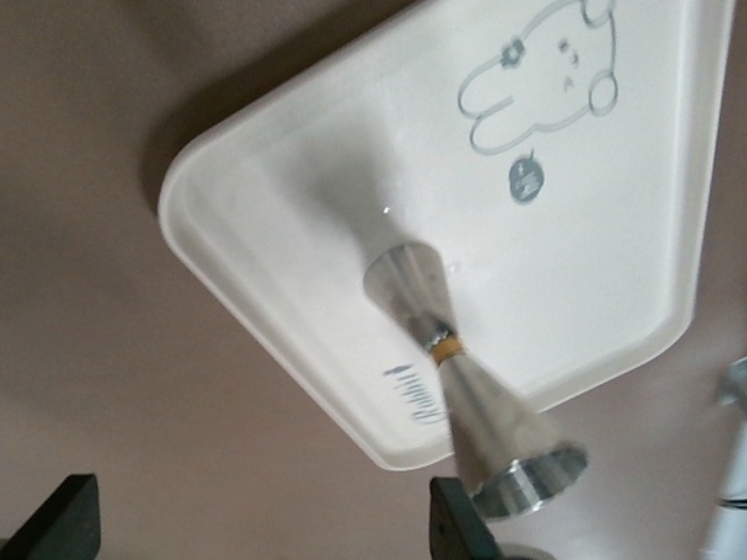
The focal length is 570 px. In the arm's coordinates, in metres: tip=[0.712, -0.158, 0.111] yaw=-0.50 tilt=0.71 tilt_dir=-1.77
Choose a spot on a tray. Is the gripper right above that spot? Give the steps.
Tray: at (268, 255)
Going straight down, the gripper lands at: (211, 281)
Error right in the picture ≈ 0.026 m
Error up in the picture ≈ 0.002 m
Picture right, in the arm's axes = (cos(yaw), sin(yaw)) = (cos(-0.50), sin(-0.50)) = (0.878, -0.479)
Picture up, in the arm's axes = (-sin(yaw), cos(yaw)) = (0.479, 0.878)
Move = error right × picture right + error up × picture up = 0.026 × (0.878, -0.479) + 0.002 × (0.479, 0.878) = (0.024, -0.011) m
New position = tip + move = (0.712, -0.158) + (0.024, -0.011) = (0.736, -0.169) m
Length of the move = √(0.024² + (-0.011)²) = 0.026 m
Lined up (within 0.02 m)? 0.026 ≥ 0.02, so no
